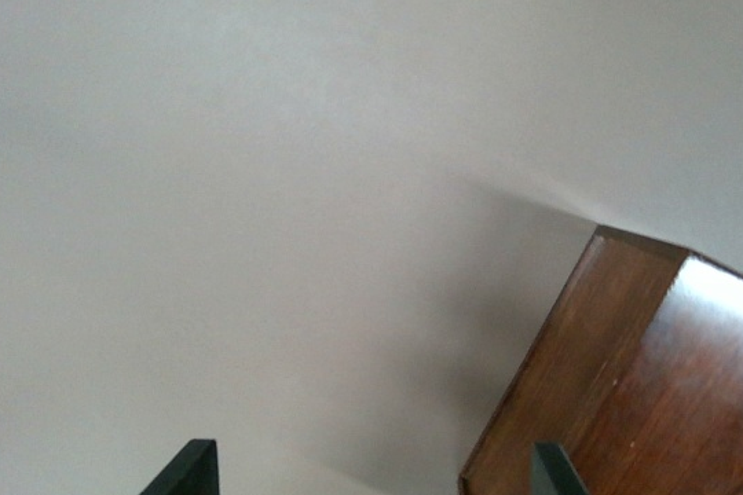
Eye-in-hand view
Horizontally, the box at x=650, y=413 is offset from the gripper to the right.
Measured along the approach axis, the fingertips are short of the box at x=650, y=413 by 24 centimeters.
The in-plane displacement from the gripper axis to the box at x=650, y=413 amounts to 20 centimeters to the right and 7 centimeters down.
